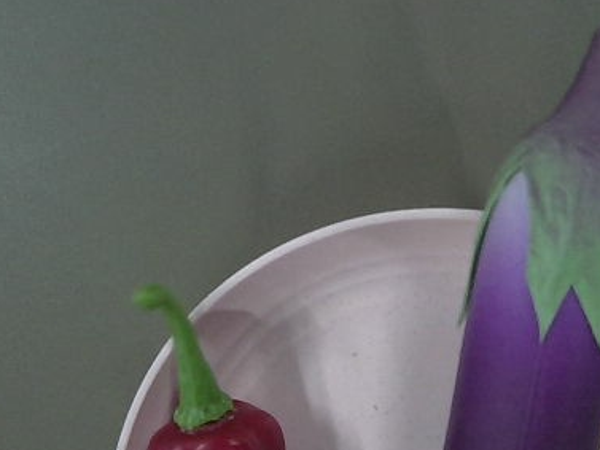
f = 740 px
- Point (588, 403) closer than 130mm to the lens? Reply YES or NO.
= NO.
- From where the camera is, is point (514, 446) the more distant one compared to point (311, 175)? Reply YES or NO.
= NO.
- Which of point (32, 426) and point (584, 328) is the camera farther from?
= point (32, 426)
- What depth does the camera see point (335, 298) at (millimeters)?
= 238
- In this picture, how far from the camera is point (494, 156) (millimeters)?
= 238
